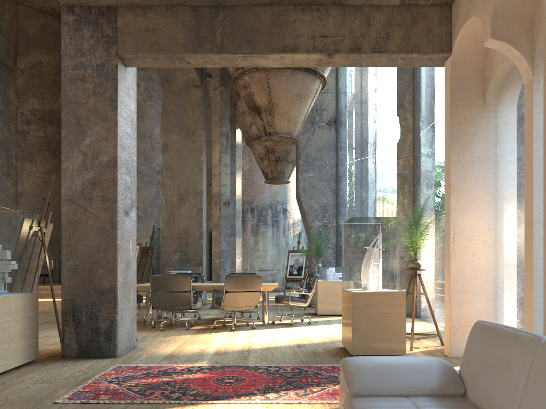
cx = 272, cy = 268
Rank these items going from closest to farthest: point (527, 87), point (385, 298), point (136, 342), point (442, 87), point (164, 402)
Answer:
point (164, 402)
point (527, 87)
point (385, 298)
point (136, 342)
point (442, 87)

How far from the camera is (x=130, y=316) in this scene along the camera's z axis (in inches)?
220

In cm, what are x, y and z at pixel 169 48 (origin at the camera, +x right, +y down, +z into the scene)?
(-113, -240, 511)

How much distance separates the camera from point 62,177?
16.8ft

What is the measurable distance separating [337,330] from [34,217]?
172 feet

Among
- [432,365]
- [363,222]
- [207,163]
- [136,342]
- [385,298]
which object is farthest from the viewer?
[363,222]

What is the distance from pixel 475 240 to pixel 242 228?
1389cm

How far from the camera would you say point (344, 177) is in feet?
84.1

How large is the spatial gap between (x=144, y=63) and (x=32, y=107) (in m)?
16.6

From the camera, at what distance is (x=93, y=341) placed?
16.8 ft

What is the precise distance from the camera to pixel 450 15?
16.8 ft

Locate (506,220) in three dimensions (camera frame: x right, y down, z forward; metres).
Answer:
(14.26, -2.87, 28.57)

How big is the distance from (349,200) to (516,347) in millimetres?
55422

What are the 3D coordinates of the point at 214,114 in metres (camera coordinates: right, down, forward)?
(-1.41, -3.71, 11.31)

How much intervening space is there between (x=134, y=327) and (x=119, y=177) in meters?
1.83

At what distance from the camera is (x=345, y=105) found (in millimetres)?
26334

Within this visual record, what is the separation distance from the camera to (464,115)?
16.9 ft

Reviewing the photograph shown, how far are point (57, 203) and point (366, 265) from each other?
21.4 meters

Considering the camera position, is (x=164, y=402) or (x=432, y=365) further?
(x=164, y=402)

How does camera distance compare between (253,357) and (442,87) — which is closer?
(253,357)

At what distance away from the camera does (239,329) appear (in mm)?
7436

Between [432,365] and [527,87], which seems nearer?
[432,365]

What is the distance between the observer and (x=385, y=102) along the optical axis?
15435mm
